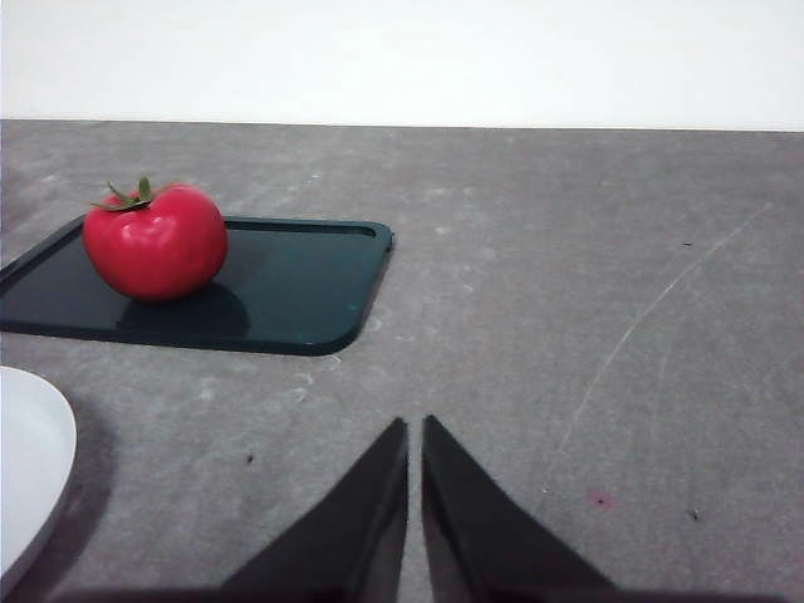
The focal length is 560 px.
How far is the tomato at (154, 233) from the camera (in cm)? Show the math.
Actual size ≈ 6.9 cm
Opposite edges: (154, 191), (154, 299)
Size in the image = 299 - 191 = 108 px
Depth = focal length * actual size / size in the image = 560 * 6.9 / 108 = 35.8 cm
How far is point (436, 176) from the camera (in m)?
0.564
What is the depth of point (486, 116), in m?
0.684
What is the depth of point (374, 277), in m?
0.395
